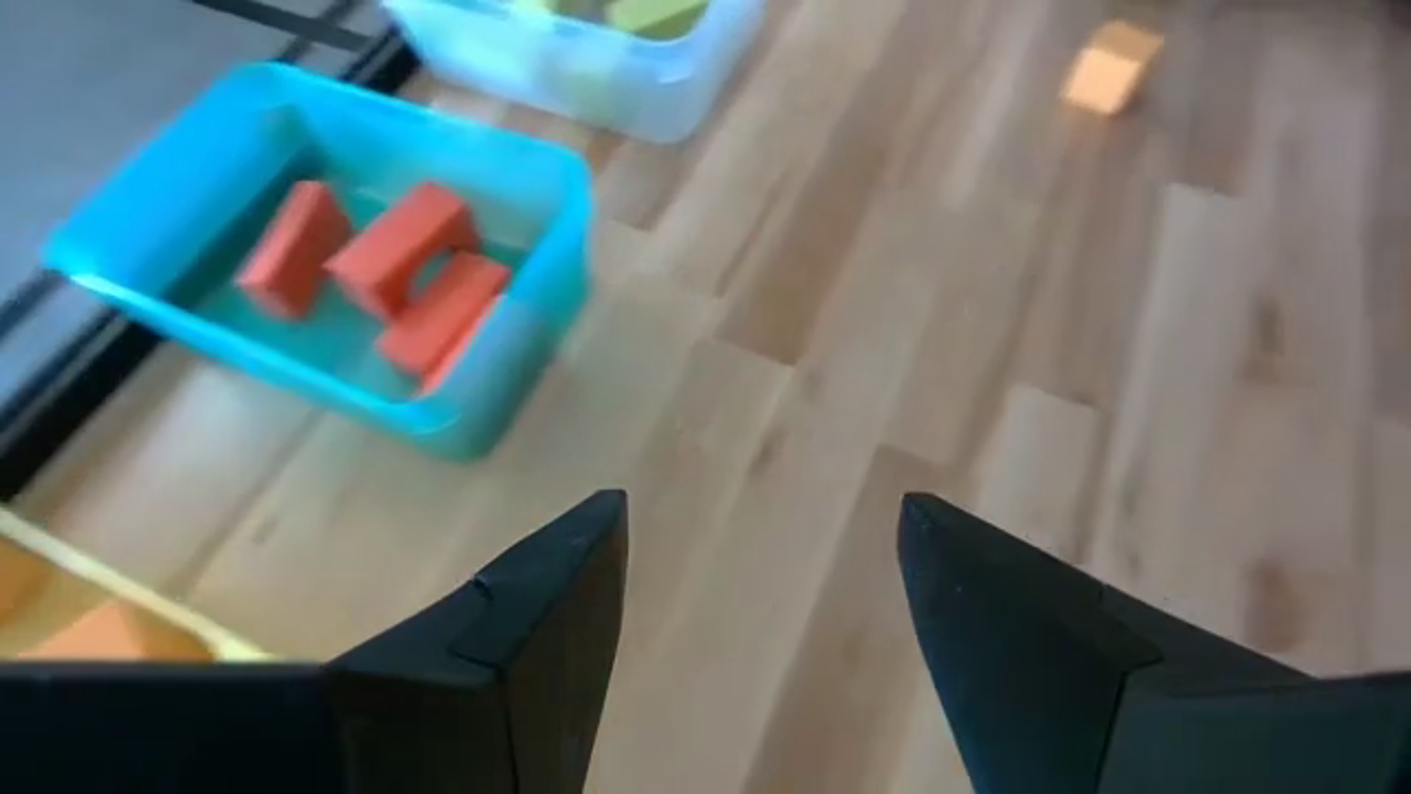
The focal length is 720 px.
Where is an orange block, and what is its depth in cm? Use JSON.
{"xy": [305, 234], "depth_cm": 32.3}
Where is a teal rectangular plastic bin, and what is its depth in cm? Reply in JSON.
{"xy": [281, 129], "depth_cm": 34.1}
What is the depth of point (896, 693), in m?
0.247
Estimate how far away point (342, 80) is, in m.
0.389
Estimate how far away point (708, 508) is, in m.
0.282
